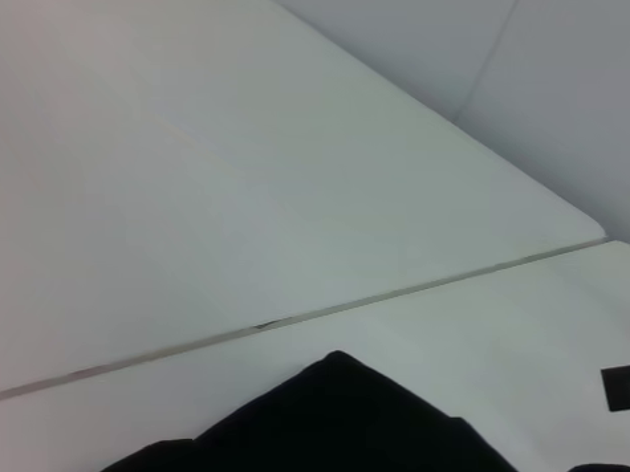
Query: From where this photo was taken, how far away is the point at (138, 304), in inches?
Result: 15.7 in.
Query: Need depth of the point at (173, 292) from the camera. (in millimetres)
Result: 419 mm.
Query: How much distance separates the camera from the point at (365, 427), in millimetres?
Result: 363 mm.
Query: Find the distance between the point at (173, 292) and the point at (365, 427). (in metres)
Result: 0.125 m.
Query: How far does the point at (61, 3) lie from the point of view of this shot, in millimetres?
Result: 718 mm.
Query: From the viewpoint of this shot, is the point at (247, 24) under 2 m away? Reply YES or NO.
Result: YES.
